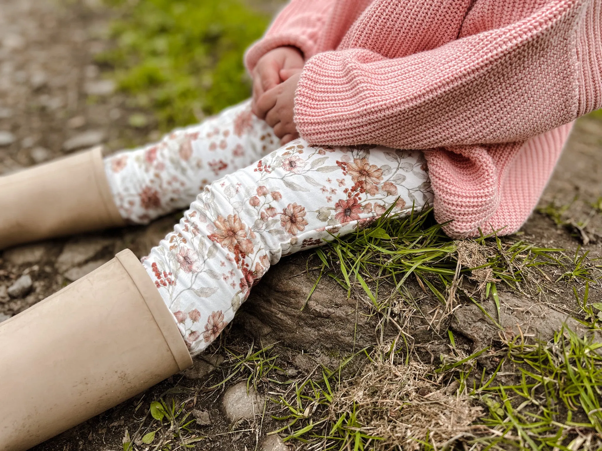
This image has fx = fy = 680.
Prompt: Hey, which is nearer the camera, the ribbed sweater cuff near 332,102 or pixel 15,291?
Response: I'd say the ribbed sweater cuff near 332,102.

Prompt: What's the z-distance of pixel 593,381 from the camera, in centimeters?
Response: Maybe 55.3 cm.

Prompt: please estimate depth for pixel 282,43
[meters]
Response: Looks like 0.735 m.

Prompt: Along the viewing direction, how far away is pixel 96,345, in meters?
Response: Its depth is about 0.576 m.

